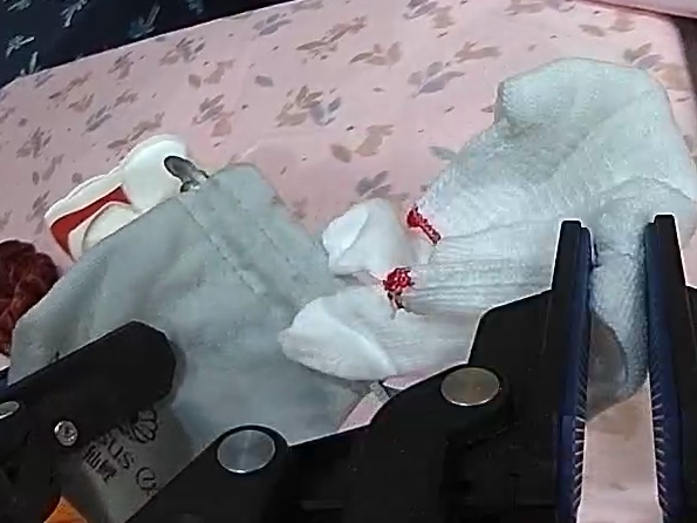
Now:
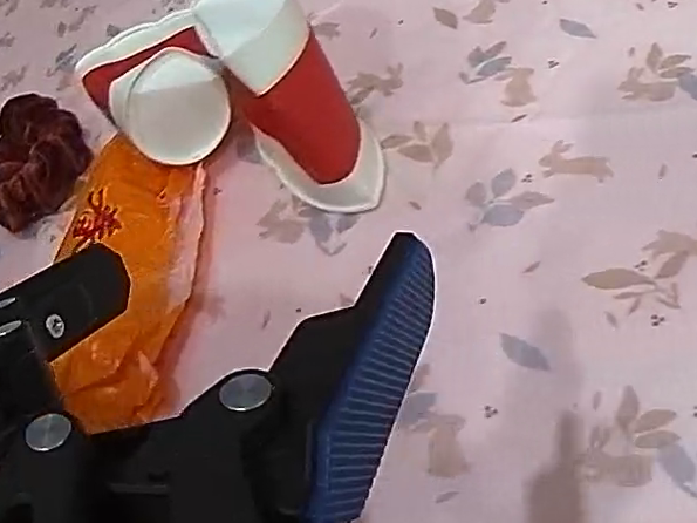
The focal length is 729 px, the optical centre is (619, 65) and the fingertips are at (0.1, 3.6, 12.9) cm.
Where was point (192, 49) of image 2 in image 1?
[126, 204]
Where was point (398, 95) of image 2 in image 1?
[303, 228]
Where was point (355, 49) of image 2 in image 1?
[269, 187]
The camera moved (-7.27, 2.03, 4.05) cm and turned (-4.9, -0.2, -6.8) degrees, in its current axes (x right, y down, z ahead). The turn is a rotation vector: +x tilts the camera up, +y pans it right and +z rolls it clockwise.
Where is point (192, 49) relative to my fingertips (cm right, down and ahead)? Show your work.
Same point in image 1: (126, 204)
Lens distortion: too large to triangulate
Depth ≈ 27.2 cm
Right of the camera ≈ -18.2 cm
Down from the camera ≈ -0.7 cm
From the fingertips = (right, down, depth) − fingertips = (-18.2, -0.7, 27.2) − (0.1, 3.6, 12.9) = (-18.3, -4.3, 14.3) cm
Would closing now pinch that exact spot? no
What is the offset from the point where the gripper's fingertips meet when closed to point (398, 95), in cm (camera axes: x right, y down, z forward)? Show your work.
Same point in image 1: (303, 228)
Lens distortion: too large to triangulate
Depth ≈ 31.6 cm
Right of the camera ≈ -9.9 cm
Down from the camera ≈ 1.3 cm
From the fingertips = (right, down, depth) − fingertips = (-9.9, 1.3, 31.6) − (0.1, 3.6, 12.9) = (-10.0, -2.3, 18.7) cm
Would closing now pinch that exact spot? no
